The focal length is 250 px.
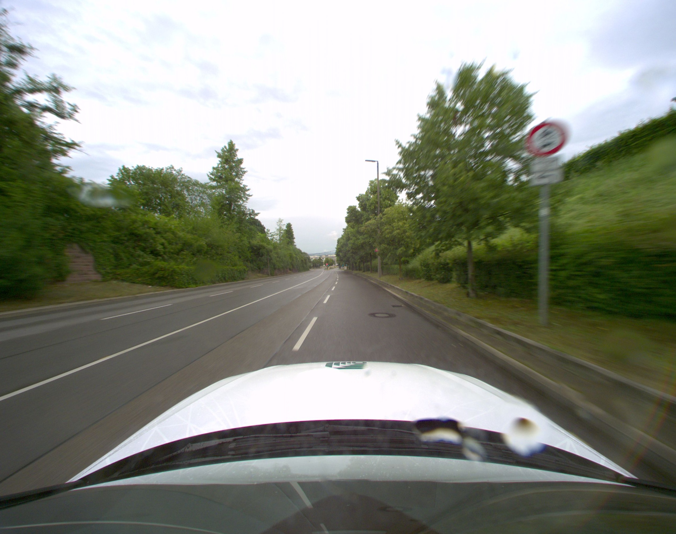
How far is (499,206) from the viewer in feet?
19.2

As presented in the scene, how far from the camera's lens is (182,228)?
73.5ft

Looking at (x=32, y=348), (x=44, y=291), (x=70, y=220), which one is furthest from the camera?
(x=70, y=220)

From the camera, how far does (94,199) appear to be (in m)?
15.1

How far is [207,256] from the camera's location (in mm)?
22621

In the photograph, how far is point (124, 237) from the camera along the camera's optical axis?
16.3 meters

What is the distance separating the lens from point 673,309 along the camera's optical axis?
11.4 feet

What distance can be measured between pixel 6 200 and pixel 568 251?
18.9 metres

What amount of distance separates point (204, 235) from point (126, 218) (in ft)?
26.0

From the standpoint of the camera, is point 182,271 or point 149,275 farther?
point 182,271

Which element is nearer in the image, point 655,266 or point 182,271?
point 655,266

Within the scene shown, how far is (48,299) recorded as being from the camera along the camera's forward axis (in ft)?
32.9

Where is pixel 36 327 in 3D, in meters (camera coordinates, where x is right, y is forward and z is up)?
(-8.02, 6.63, -1.59)

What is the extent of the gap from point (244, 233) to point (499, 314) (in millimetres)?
31872

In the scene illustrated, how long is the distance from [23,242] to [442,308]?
14106 millimetres

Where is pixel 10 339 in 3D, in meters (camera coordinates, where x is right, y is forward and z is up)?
(-7.21, 5.49, -1.58)

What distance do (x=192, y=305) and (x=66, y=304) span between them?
176 inches

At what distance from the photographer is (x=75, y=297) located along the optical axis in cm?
1093

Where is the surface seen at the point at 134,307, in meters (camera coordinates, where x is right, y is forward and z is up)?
(-7.97, 9.69, -1.57)

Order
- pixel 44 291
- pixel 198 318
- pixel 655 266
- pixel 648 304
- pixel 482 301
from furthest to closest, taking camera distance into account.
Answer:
pixel 44 291, pixel 198 318, pixel 482 301, pixel 648 304, pixel 655 266

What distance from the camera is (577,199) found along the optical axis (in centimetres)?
1480

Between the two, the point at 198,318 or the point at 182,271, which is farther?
the point at 182,271

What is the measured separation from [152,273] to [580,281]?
66.1ft
